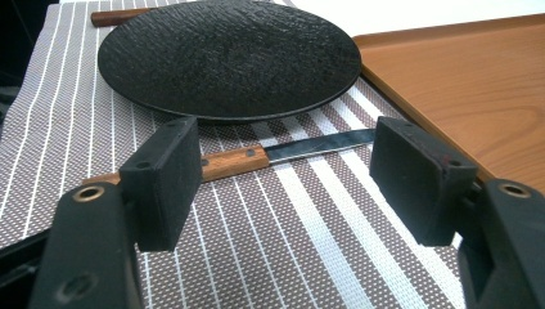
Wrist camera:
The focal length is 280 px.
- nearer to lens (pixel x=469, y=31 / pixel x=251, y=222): pixel x=251, y=222
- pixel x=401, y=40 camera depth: 31cm
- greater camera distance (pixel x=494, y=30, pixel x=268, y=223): pixel x=494, y=30
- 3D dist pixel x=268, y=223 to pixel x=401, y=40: 27cm
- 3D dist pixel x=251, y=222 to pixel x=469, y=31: 37cm
